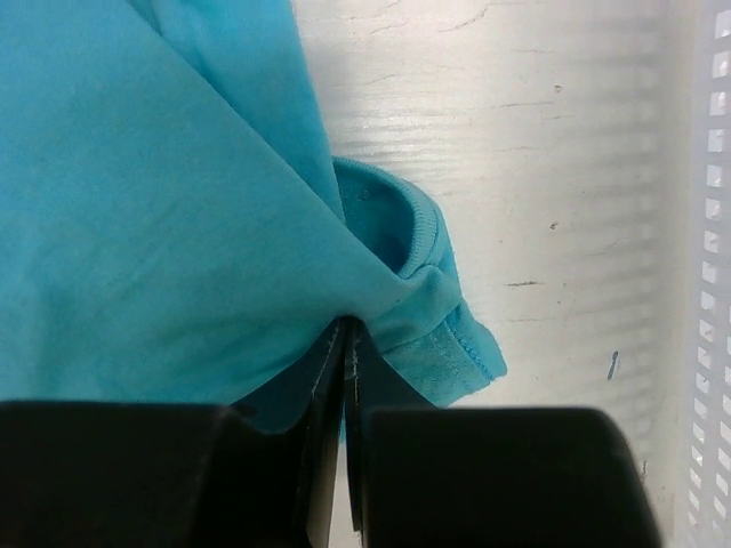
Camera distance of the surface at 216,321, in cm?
Looks like 13.4 cm.
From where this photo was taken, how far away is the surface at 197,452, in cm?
Its depth is about 3.2 cm.
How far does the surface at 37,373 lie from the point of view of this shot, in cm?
It's 13.3 cm away.
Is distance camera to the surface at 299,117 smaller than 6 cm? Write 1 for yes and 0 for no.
0
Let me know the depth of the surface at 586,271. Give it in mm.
163 mm or so.
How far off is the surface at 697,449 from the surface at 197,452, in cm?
~20.4 cm
